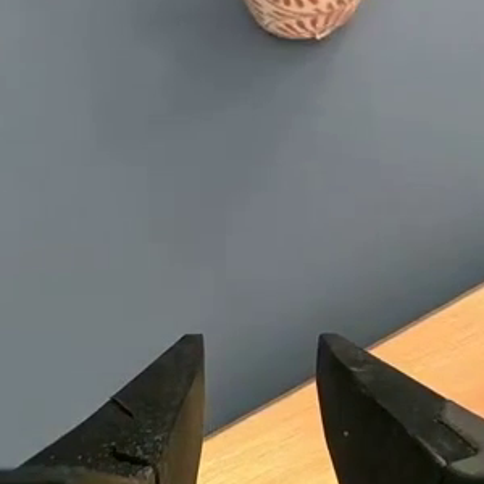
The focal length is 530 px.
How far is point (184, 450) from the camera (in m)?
0.079
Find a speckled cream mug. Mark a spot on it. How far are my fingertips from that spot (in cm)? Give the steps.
Where the fingertips would meet: pixel (277, 367), depth ~ 10.9 cm
Speckled cream mug: pixel (299, 12), depth ~ 26.2 cm
Forward = object depth - fingertip depth = 26.2 - 10.9 = 15.3 cm
Right of the fingertips ~ 2.6 cm
Down from the fingertips ~ -15.1 cm
Distance = sqrt(forward**2 + right**2 + down**2) = sqrt(15.3**2 + 2.6**2 + (-15.1)**2) = 21.7 cm
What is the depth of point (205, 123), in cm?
29.8
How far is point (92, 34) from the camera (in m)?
0.312
